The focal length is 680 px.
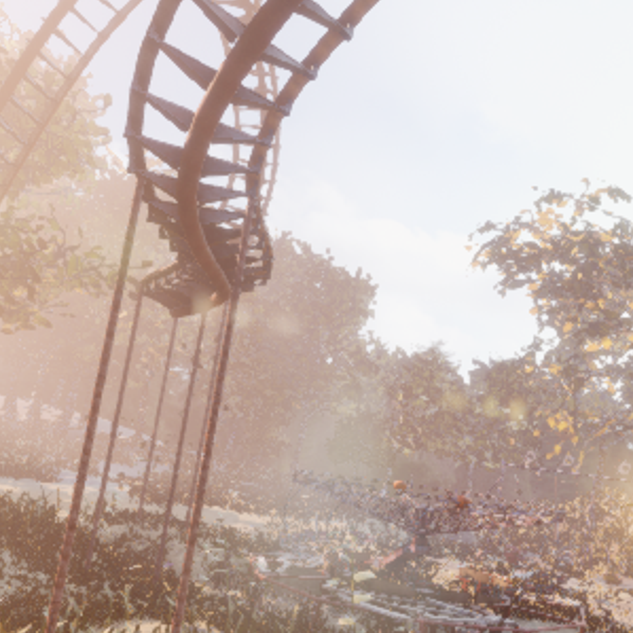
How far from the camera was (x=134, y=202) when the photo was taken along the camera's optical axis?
44.0 ft

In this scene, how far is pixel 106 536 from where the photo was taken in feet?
88.1

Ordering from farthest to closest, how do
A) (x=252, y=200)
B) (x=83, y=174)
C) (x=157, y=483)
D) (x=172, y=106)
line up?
1. (x=157, y=483)
2. (x=83, y=174)
3. (x=252, y=200)
4. (x=172, y=106)

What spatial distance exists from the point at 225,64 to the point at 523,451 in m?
73.9

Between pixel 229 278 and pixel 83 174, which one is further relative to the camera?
pixel 83 174

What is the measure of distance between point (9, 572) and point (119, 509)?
50.0 ft

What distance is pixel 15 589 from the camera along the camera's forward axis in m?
18.8

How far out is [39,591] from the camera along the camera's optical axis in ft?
61.9

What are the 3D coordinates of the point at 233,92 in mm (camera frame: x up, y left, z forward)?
(3167, 1118, 10217)

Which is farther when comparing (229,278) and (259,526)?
(259,526)

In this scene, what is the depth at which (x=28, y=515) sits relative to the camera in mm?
21982

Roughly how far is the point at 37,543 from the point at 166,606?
4.97 m

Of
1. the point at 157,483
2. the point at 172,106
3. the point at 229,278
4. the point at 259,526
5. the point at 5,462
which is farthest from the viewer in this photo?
the point at 157,483

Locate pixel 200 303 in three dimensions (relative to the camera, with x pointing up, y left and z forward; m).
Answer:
(0.25, 3.22, 19.94)

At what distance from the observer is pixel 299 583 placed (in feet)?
82.4

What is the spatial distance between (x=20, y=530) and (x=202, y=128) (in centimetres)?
1636

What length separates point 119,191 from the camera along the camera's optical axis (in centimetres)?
8137

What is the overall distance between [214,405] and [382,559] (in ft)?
58.0

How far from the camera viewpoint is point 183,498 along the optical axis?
1627 inches

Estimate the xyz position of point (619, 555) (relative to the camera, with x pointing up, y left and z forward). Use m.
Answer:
(-16.18, -20.42, 42.52)

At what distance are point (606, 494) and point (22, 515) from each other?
4733 cm

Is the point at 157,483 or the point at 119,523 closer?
the point at 119,523

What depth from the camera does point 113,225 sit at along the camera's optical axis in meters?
78.8
